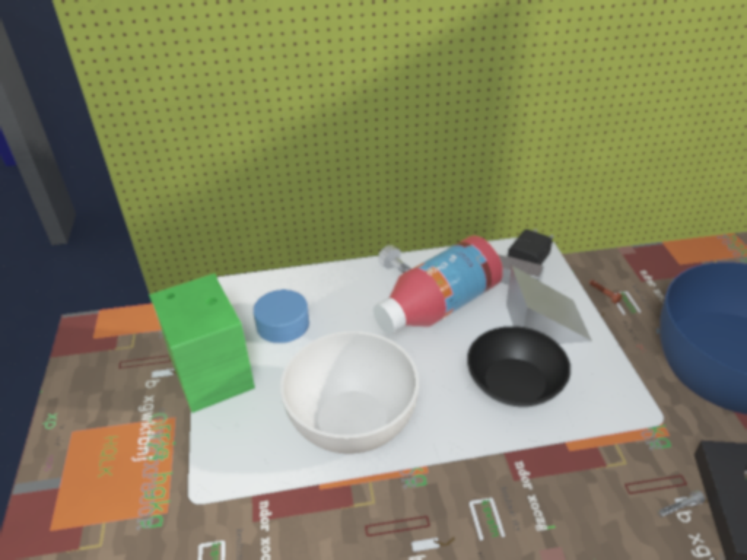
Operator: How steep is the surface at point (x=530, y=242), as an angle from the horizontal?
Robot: 0°
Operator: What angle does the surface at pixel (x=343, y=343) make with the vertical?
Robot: 6°
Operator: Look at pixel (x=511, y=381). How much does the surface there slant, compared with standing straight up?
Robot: 90°
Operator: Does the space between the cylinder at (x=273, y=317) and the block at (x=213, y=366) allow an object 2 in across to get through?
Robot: No
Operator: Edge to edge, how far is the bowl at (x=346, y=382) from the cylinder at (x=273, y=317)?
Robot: 2 in
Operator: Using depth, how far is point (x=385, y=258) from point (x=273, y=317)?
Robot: 5 in
